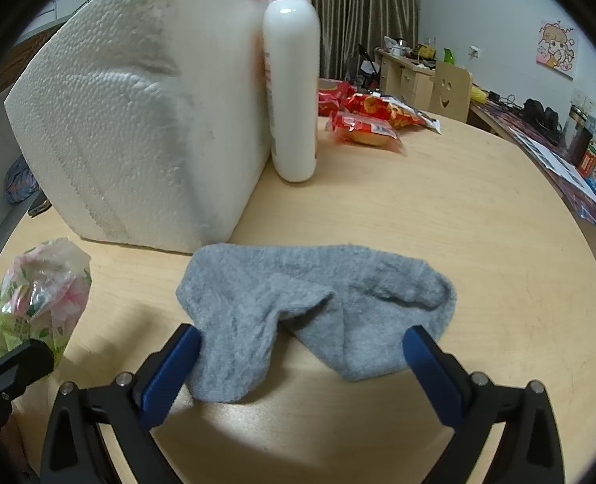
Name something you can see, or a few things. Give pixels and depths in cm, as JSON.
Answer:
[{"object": "grey sock", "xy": [301, 297], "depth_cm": 9.0}, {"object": "styrofoam block", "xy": [142, 126], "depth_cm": 7.7}]

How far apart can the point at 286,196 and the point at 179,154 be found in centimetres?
9.8

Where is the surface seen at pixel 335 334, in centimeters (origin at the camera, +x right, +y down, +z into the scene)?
(1.5, 3.7, 9.2)

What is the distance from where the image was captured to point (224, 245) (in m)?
0.127

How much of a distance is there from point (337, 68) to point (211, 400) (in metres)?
3.480

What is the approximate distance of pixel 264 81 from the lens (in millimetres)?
150

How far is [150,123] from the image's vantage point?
3.00 inches

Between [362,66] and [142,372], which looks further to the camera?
[362,66]

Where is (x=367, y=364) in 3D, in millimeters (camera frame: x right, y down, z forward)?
(31, 54, 96)

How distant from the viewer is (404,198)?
0.585ft

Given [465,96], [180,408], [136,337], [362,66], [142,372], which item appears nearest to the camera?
[142,372]

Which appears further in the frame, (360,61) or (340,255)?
(360,61)

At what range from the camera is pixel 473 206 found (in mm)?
177

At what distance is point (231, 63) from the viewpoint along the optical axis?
99mm

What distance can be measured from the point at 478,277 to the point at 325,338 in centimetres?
11.6

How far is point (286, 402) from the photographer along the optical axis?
9.0 cm

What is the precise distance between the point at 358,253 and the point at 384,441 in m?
0.091

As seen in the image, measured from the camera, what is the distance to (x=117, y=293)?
12.6 cm
